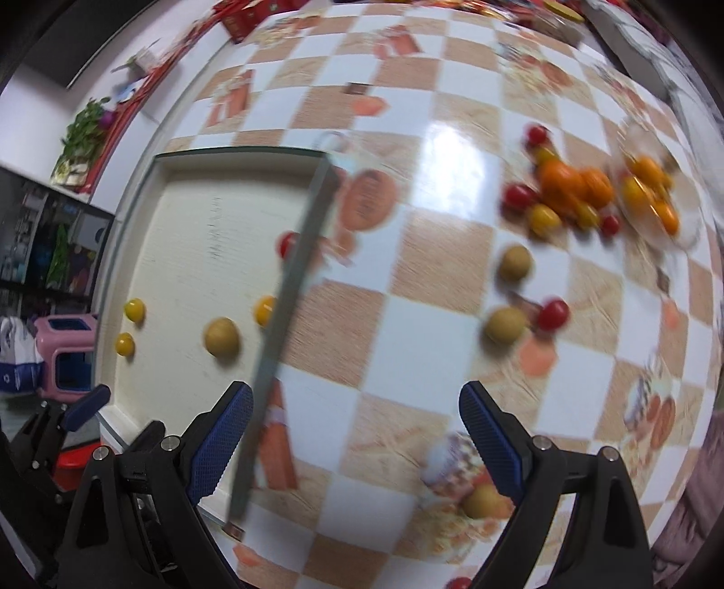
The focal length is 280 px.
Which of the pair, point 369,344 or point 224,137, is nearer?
point 369,344

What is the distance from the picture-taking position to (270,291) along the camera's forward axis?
7.75 inches

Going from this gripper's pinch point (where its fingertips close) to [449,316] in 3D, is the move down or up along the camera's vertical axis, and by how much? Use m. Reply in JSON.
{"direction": "up", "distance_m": 0.032}

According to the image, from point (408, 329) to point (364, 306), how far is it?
0.033 meters

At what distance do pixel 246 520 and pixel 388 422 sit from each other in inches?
6.61

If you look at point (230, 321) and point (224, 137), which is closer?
point (230, 321)

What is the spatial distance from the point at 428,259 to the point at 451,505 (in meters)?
0.179

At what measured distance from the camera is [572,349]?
0.504ft

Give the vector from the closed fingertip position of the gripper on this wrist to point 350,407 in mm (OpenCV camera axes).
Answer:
(-4, 30, 51)

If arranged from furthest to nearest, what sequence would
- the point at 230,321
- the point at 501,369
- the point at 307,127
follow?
the point at 307,127 > the point at 230,321 > the point at 501,369

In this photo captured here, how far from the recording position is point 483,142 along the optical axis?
0.594ft

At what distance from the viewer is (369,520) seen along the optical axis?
0.549ft

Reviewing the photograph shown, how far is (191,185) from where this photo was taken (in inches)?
8.89

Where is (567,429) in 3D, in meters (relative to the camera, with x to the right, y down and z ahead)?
(0.156, 0.088, 0.147)

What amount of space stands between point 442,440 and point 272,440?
12.4 cm

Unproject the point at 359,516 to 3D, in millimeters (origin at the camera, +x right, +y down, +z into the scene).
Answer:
(3, 158, 169)

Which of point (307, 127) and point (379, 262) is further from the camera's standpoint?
point (307, 127)

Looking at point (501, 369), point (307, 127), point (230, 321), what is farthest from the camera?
point (307, 127)

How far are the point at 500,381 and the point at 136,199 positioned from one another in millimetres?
365

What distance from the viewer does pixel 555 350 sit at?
0.157 m

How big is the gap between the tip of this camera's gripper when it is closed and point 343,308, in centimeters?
7.1

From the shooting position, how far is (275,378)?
193 millimetres

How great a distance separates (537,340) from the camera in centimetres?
16.0

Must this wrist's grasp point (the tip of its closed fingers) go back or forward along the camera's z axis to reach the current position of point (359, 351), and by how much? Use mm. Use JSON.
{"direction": "forward", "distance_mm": 54}

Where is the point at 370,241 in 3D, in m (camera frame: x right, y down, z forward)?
(0.010, -0.047, 0.190)

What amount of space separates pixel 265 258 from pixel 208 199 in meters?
0.094

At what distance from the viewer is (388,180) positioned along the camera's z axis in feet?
0.631
